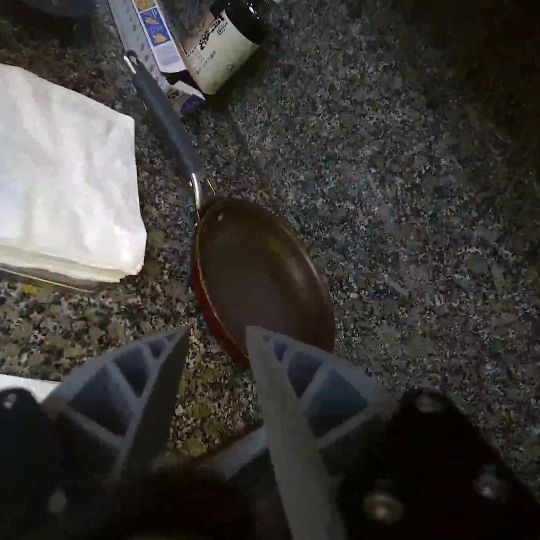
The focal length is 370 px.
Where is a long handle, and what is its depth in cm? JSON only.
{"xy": [155, 100], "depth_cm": 38.0}
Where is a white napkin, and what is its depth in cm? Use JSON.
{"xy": [15, 171], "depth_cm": 25.1}
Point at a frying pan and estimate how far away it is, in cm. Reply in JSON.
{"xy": [254, 274], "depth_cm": 42.8}
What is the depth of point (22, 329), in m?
0.245
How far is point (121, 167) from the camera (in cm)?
32.8
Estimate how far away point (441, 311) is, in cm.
42.0
